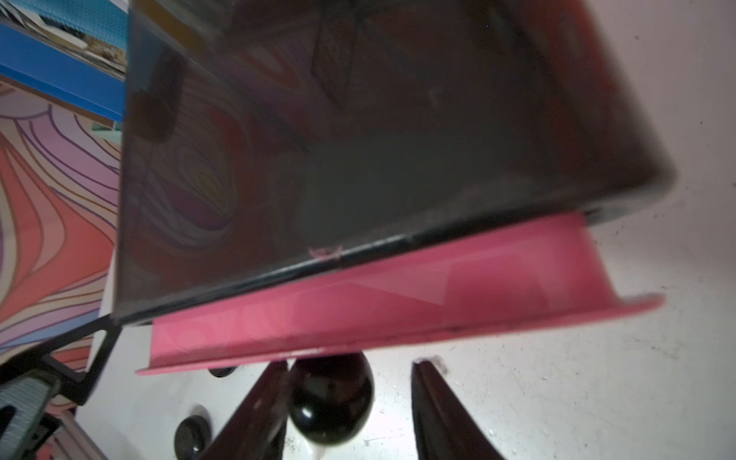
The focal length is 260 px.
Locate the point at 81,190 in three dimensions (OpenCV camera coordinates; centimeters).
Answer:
(-50.8, -6.7, 47.6)

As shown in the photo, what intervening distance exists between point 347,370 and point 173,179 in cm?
9.2

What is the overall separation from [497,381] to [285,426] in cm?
17.9

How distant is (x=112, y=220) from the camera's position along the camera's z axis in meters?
0.514

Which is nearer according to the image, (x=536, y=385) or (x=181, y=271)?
(x=181, y=271)

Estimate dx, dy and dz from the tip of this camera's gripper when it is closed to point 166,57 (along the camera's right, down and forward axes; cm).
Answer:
(-8.5, -12.2, 1.9)

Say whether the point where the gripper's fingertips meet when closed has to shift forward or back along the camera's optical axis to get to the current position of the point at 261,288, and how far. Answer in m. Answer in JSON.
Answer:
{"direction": "back", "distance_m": 0.020}

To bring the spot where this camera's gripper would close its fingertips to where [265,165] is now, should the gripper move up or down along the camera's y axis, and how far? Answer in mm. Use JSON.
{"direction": "up", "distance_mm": 70}

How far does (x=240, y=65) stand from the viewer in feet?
0.313

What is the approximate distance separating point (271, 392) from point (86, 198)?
63.6cm

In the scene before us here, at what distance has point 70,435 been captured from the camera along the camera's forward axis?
0.446 m

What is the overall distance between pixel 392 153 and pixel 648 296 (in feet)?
0.685

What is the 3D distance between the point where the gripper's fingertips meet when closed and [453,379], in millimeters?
154

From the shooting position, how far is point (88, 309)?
1.614 feet

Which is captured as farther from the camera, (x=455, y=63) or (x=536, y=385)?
(x=536, y=385)

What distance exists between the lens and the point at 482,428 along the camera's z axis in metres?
0.198

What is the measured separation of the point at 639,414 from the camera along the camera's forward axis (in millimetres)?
164

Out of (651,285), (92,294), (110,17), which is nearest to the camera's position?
(651,285)

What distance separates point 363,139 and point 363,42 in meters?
0.029

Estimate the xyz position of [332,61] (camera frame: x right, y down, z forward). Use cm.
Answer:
(-0.7, -4.8, 7.9)

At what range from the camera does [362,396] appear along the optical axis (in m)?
0.086

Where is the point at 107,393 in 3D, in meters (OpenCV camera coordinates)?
(-0.405, 0.249, 0.419)

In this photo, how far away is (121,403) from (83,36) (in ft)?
1.520

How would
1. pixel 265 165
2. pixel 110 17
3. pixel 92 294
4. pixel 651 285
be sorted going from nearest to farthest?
pixel 265 165
pixel 651 285
pixel 110 17
pixel 92 294

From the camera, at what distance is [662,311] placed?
16.6cm

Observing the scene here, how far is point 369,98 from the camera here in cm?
7.0

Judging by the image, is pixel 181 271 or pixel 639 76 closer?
pixel 181 271
